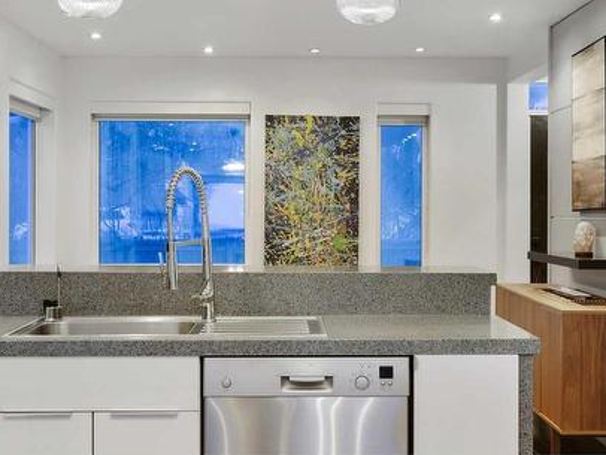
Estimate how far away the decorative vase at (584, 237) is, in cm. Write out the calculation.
Edges: (585, 220), (583, 258)
Actual size ≈ 20.1 cm
Size in pixels = sqrt((585 - 583)^2 + (258 - 220)^2) = 38 px
Focal length ≈ 680 px
Distance from the camera = focal length * actual size / size in pixels = 680 * 20.1 / 38 = 359.7 cm
